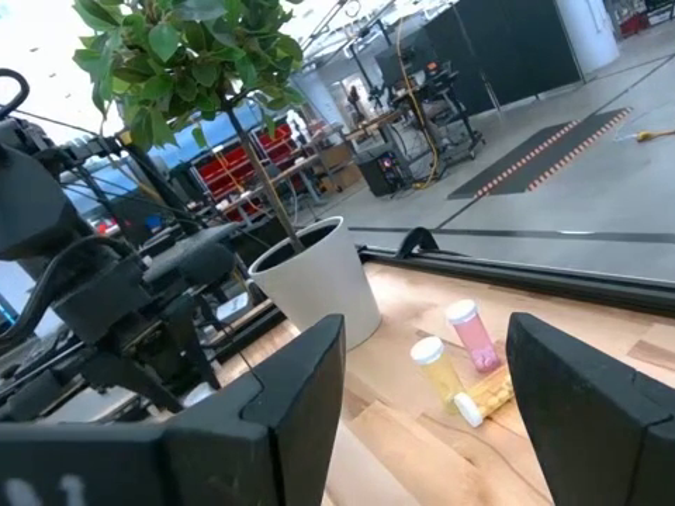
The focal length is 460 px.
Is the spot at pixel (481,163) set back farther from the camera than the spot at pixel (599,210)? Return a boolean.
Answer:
True
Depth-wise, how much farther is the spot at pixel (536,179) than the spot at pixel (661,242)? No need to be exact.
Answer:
1.3 metres
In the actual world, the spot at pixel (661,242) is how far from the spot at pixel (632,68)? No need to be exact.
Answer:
3.3 metres
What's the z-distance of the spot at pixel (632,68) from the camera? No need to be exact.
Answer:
4.2 metres
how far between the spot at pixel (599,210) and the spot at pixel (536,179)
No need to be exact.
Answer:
0.8 metres
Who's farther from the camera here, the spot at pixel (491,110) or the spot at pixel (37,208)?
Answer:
The spot at pixel (491,110)
